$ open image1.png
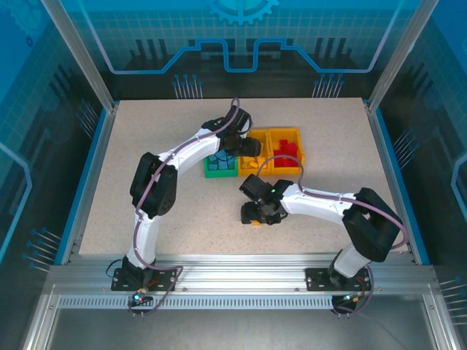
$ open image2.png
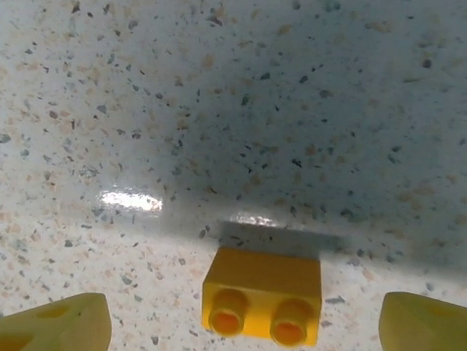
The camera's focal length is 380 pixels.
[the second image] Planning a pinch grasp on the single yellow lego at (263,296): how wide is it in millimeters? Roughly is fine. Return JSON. {"answer_mm": 32}
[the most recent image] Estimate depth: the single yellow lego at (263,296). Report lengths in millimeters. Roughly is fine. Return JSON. {"answer_mm": 99}
